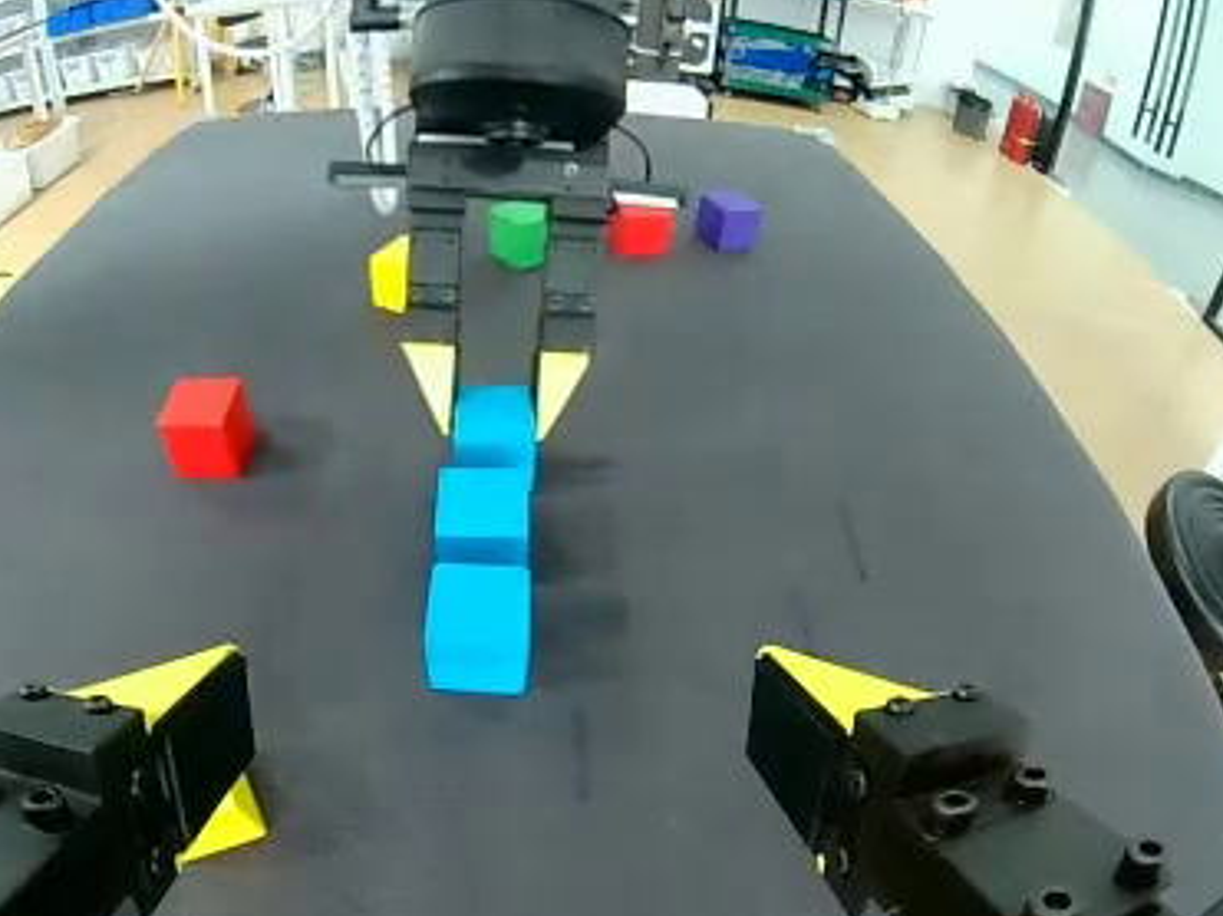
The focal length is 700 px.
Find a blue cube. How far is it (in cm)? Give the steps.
Position in the image: (479, 617)
Edge pixels: (426, 629), (529, 629)
Span in pixels = 529 - 426 = 103 px
True span ~ 2.9 cm
Distance = focal length * true span / span in pixels = 700 * 2.9 / 103 = 19.7 cm
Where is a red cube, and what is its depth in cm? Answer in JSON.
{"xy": [209, 420], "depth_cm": 25.4}
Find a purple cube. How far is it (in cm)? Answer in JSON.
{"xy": [726, 215], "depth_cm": 41.6}
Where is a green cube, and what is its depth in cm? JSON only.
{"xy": [515, 222], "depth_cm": 39.0}
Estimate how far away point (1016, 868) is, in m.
0.04
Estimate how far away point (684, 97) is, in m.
2.31
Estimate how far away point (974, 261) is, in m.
2.19
